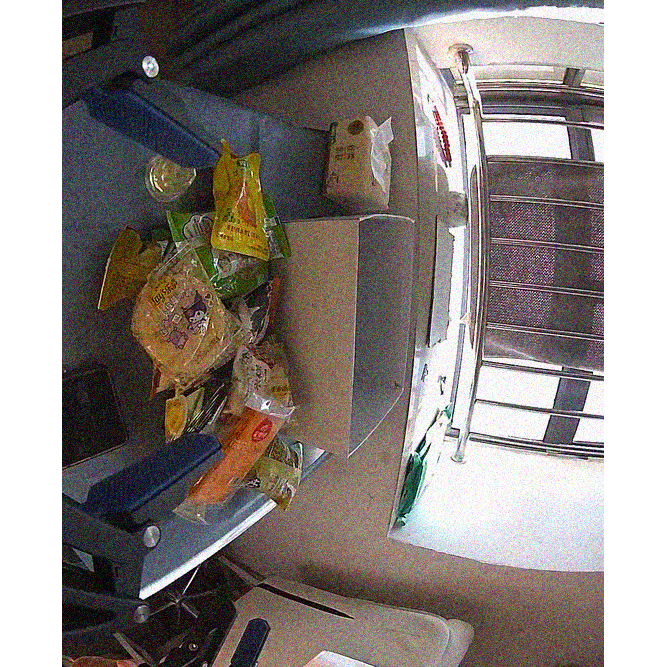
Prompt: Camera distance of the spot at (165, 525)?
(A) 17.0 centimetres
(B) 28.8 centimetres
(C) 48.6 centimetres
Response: B

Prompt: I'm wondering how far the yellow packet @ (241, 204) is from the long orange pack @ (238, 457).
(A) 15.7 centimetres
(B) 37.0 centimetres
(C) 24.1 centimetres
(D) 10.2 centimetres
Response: C

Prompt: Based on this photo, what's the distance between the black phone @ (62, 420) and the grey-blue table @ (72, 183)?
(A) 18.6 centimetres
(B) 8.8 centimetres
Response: A

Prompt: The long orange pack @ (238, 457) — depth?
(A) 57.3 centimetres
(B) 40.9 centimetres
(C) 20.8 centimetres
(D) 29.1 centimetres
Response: D

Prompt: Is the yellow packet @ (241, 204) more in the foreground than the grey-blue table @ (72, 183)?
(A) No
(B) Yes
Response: A

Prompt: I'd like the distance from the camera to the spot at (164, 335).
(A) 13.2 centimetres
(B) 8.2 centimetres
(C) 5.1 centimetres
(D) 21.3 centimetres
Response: D

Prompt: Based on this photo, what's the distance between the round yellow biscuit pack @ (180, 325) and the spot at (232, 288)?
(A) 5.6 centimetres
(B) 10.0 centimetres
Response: B

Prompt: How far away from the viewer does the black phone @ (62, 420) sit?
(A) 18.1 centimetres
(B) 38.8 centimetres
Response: A

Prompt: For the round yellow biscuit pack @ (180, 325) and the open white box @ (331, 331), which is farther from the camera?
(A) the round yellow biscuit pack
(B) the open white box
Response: B

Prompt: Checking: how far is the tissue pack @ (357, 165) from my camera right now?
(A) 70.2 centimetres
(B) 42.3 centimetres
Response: B

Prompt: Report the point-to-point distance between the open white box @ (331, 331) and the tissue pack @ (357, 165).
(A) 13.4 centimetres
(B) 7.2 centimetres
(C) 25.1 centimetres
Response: C

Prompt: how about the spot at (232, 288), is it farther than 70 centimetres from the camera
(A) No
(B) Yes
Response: A

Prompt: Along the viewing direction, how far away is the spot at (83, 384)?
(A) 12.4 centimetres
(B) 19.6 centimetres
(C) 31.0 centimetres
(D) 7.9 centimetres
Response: B

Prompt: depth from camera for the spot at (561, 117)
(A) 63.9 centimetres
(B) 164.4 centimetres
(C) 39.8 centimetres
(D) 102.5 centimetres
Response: A

